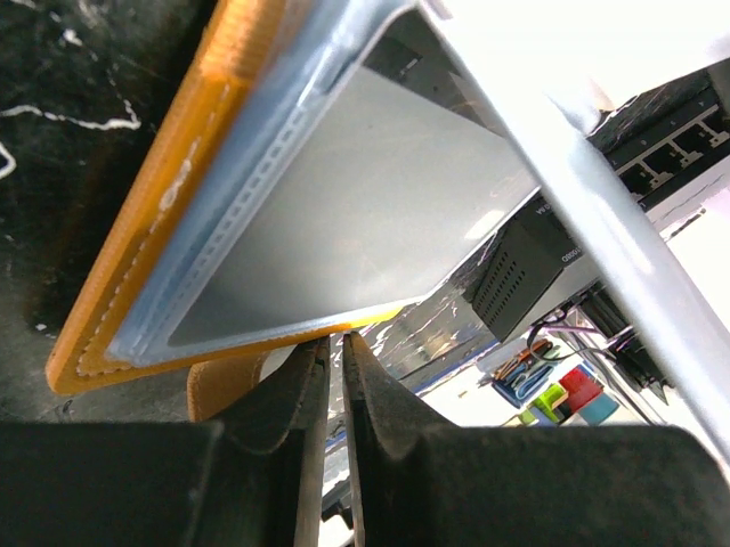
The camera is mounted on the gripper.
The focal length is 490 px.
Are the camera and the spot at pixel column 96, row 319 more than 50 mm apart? Yep.
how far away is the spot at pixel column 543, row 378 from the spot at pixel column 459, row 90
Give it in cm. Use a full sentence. From the spot at pixel column 459, row 90 to the spot at pixel column 543, row 378 it is 99.6 cm.
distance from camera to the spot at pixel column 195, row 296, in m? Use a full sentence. Seen from the camera, the spot at pixel column 195, row 296 lies at a depth of 0.073 m.
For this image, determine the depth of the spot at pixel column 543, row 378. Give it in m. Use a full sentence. The camera is separated from the spot at pixel column 543, row 378 by 0.982 m.
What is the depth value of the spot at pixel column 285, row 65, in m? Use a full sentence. The range from the camera to the spot at pixel column 285, row 65 is 0.051 m.
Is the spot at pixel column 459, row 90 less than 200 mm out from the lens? Yep.
